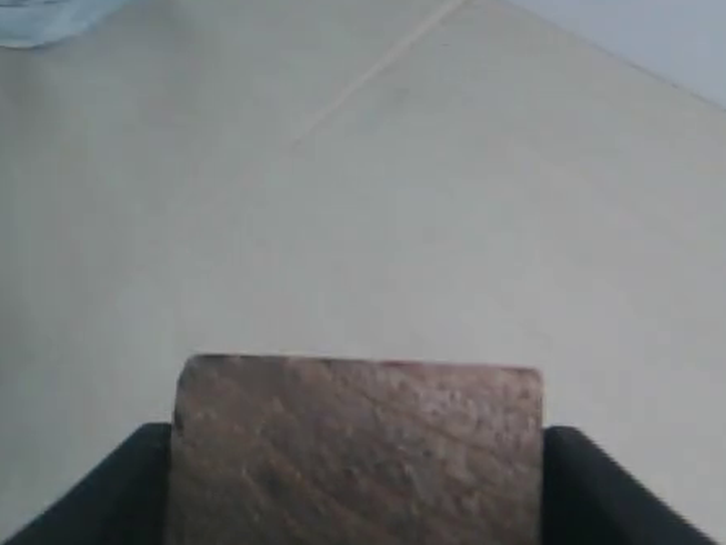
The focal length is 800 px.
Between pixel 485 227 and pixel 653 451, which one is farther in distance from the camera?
pixel 485 227

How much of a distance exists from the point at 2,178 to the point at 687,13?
0.793m

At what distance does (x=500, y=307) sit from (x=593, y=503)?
46.5 cm

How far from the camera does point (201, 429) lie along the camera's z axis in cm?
10.3

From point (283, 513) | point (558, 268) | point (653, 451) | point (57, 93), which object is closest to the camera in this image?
point (283, 513)

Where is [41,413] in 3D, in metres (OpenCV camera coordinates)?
(-0.280, 0.123, 0.704)

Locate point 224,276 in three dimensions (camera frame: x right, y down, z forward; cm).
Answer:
(-12.1, 0.4, 70.1)

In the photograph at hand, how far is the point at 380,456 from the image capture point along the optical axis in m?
0.099

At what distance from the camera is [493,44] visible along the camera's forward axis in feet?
2.359

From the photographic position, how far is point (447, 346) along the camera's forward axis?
0.558m

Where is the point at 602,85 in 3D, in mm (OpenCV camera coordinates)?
(188, -147, 634)

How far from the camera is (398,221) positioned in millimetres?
647

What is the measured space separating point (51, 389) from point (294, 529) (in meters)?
0.679

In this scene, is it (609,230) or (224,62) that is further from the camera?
(224,62)

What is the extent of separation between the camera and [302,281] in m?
0.655

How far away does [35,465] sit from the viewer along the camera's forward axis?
67.1cm

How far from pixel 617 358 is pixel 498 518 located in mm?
428

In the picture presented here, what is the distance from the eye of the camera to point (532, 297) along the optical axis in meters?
0.550

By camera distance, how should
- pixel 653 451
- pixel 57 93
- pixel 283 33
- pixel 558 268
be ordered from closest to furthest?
1. pixel 653 451
2. pixel 558 268
3. pixel 283 33
4. pixel 57 93

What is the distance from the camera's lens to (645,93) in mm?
611

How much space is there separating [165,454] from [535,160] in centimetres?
54.6

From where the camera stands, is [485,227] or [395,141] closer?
[485,227]

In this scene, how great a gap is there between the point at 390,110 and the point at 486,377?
25.60 inches
